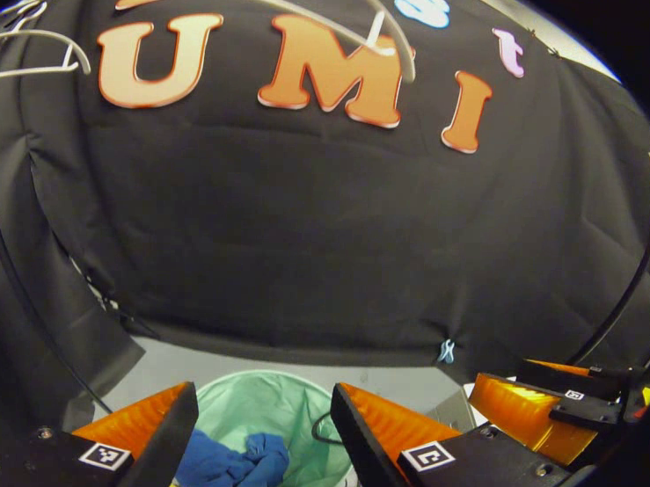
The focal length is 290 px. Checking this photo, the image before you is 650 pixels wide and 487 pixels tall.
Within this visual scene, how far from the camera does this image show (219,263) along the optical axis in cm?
81.2

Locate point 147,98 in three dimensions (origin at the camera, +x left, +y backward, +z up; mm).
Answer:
(399, -499, 421)

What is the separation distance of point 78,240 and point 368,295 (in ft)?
3.284

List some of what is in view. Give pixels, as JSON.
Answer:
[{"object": "blue garment", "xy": [232, 475]}, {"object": "pale green laundry hamper", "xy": [269, 400]}]

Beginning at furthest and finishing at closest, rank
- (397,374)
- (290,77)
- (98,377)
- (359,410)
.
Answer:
(397,374), (98,377), (290,77), (359,410)

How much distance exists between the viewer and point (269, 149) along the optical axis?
2.083 feet

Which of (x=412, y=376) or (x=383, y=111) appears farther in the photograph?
(x=412, y=376)

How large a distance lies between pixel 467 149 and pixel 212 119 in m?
0.668

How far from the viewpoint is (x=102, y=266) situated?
733mm

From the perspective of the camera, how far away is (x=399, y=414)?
108 millimetres

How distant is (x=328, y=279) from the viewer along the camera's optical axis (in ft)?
2.906

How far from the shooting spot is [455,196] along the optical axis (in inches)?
29.50

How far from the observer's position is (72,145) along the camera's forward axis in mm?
498

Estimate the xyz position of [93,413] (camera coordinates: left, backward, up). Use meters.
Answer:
(0.750, -0.531, -0.653)

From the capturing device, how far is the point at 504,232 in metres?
0.812

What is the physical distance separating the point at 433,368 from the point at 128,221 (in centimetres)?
161.1

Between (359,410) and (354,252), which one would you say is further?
(354,252)

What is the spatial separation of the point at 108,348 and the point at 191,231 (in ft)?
2.041
